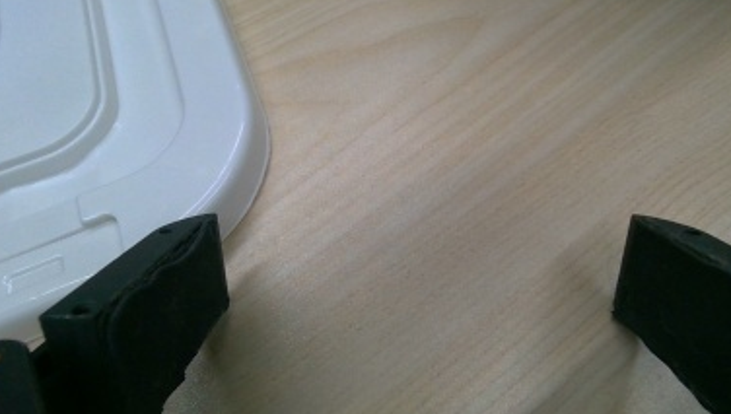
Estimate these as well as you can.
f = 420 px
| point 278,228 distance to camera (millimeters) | 109 |
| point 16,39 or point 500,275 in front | point 500,275 |
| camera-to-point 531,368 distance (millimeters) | 91 |
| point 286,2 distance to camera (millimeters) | 147 |
